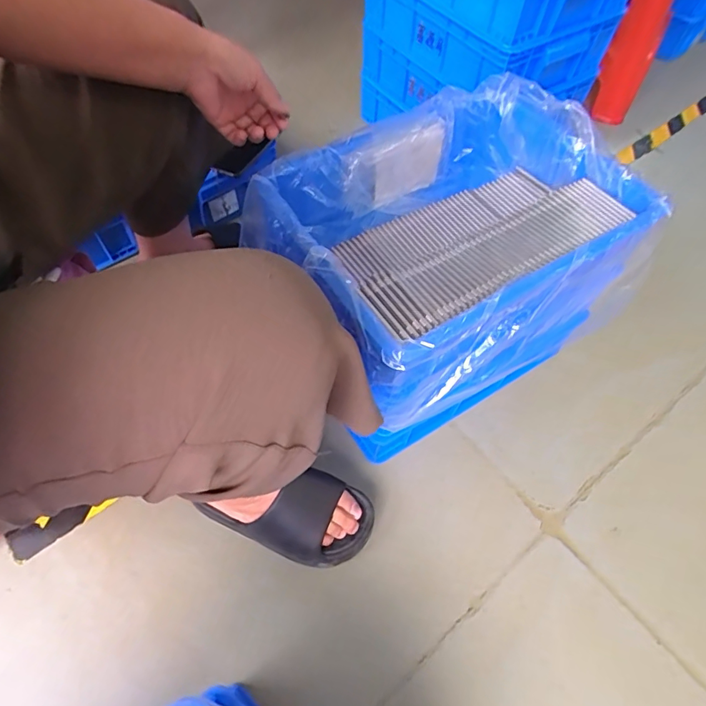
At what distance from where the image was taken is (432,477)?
0.677 metres

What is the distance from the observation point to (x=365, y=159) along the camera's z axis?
1.896 feet

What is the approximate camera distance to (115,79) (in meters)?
0.415

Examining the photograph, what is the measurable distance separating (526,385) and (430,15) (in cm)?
64.9

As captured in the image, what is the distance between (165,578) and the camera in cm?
60.2

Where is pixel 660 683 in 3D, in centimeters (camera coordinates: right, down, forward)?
(36.8, 39.5, 55.6)

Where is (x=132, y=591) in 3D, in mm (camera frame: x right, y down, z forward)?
(-282, 305, 593)

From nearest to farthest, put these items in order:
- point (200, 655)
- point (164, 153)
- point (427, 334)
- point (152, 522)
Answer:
point (427, 334), point (164, 153), point (200, 655), point (152, 522)

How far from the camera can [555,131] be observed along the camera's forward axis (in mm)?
626

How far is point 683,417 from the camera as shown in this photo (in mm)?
751

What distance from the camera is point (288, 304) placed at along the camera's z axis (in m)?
0.257

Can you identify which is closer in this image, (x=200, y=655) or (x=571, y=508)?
(x=200, y=655)

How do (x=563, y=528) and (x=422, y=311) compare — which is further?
(x=563, y=528)

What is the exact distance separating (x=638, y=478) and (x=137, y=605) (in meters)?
0.720

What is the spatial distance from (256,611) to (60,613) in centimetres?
24.1

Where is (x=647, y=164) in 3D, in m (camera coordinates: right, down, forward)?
(0.656, -0.420, 1.035)

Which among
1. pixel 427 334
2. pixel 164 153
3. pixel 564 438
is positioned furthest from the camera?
pixel 564 438

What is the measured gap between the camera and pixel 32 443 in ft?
0.847

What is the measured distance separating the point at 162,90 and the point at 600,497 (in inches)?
29.59

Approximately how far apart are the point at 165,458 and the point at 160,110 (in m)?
0.378

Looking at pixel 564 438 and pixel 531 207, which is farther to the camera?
pixel 564 438

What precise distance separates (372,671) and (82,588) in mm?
379

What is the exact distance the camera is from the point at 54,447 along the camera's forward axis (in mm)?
259
